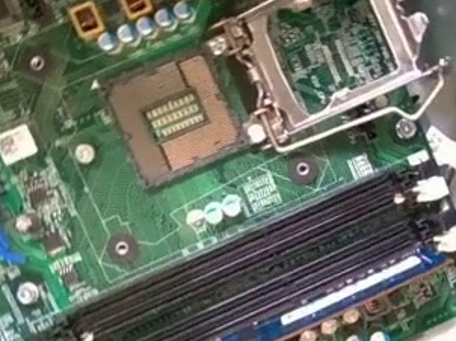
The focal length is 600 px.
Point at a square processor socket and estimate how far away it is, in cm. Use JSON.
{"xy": [174, 116], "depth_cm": 22.5}
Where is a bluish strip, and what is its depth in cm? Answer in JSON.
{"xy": [260, 340], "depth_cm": 20.7}
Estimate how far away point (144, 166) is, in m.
0.224
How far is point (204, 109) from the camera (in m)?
0.224
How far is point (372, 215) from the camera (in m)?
0.230
